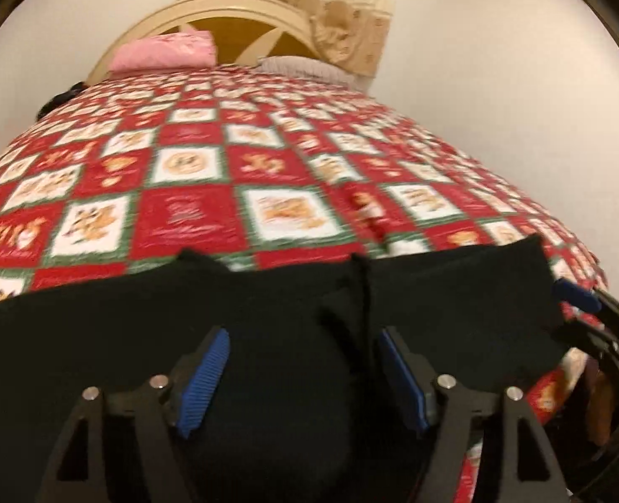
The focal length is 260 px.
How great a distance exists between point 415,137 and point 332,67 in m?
1.051

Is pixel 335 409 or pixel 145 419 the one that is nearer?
pixel 145 419

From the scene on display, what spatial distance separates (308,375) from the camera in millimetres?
111

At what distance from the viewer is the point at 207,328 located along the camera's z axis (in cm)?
11.3

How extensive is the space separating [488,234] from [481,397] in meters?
0.250

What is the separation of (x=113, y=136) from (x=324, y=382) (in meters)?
0.427

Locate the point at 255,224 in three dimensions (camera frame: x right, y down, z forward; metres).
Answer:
(-0.044, -0.022, 0.205)

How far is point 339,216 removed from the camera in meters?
0.241

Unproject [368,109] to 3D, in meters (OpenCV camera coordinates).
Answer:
(0.220, -0.524, 0.819)

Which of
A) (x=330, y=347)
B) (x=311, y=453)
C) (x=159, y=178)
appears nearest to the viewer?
(x=311, y=453)

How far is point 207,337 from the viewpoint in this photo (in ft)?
0.317

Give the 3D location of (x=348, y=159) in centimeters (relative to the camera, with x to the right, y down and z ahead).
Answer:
(5.7, -13.4, 35.3)

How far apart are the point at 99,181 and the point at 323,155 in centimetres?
29.0

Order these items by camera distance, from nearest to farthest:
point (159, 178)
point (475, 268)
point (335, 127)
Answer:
point (475, 268), point (159, 178), point (335, 127)

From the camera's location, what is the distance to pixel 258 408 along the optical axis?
0.094 m

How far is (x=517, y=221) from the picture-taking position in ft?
0.981

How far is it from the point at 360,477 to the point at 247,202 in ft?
0.721

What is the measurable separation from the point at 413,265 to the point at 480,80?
1.889 m

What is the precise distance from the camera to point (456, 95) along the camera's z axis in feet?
4.570

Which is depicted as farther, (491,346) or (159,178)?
(159,178)

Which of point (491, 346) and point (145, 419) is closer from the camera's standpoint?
point (145, 419)

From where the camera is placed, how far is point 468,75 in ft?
4.067

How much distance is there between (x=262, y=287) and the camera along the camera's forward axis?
0.447 ft
